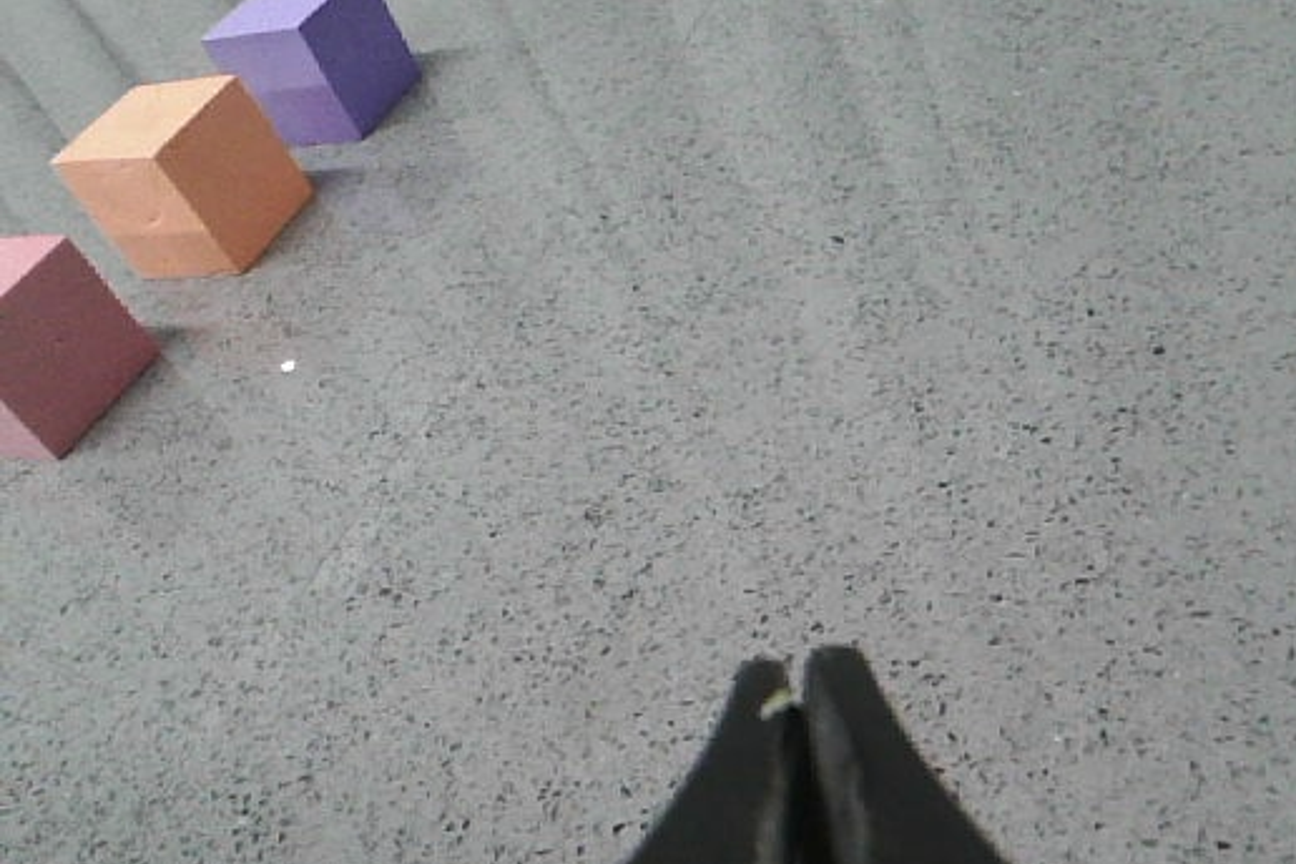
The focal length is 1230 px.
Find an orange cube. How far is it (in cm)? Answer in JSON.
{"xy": [187, 177], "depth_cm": 50.1}
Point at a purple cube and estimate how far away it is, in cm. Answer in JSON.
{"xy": [315, 43], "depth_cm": 56.4}
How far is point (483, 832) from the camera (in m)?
0.29
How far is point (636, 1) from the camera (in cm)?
62.5
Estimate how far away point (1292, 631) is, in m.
0.28
